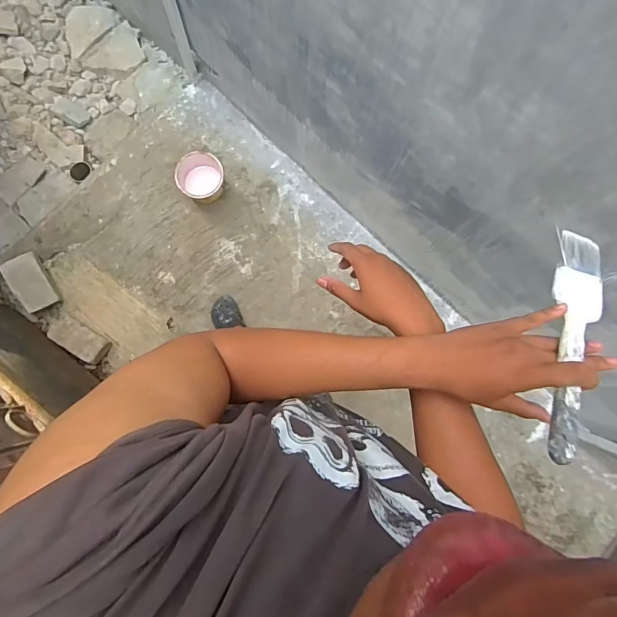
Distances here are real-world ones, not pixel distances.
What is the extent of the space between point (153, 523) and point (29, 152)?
1.859m

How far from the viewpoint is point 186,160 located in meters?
1.420

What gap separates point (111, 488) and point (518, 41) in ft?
2.499

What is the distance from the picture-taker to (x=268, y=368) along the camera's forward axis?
446 millimetres

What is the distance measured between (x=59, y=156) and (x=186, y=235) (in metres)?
0.606

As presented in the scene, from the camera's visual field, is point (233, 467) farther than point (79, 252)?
No

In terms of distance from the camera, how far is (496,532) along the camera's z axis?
4.05 inches

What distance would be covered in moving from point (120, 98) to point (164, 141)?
297 millimetres

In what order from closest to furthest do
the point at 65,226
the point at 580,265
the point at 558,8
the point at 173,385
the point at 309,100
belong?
1. the point at 173,385
2. the point at 580,265
3. the point at 558,8
4. the point at 309,100
5. the point at 65,226

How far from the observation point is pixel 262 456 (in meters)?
0.262

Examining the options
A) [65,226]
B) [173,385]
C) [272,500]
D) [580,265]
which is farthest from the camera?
[65,226]

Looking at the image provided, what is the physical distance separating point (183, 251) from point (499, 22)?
1200 mm

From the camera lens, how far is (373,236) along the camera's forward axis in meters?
1.573

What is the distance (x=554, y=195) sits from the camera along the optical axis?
84.2cm

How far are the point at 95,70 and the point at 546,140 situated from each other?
5.480ft

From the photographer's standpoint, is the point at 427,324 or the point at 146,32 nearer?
the point at 427,324

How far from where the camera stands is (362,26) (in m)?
0.823

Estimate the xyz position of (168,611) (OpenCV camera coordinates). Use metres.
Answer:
(-0.057, 0.121, 0.181)

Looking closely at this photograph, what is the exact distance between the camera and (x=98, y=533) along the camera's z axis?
0.585ft

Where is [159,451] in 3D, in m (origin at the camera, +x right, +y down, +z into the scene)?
(-0.075, 0.071, 0.219)

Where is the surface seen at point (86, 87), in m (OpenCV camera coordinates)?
(-0.890, -0.884, 1.600)

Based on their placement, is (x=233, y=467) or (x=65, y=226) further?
(x=65, y=226)

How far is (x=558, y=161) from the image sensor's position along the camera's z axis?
0.761 metres
